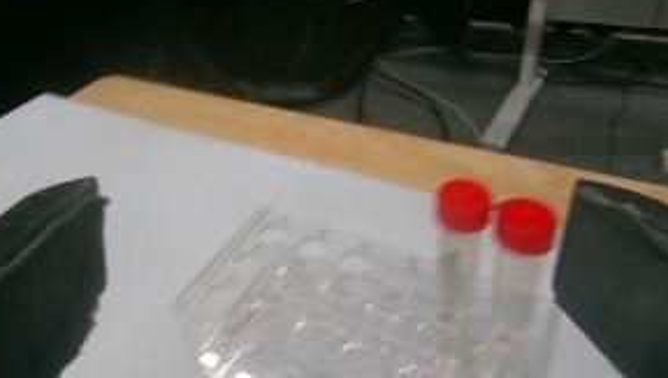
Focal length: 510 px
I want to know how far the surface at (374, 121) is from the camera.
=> Close to 1.66 m.
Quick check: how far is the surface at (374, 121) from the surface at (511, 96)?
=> My estimate is 0.43 m.
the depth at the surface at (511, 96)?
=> The surface at (511, 96) sits about 1.64 m away.
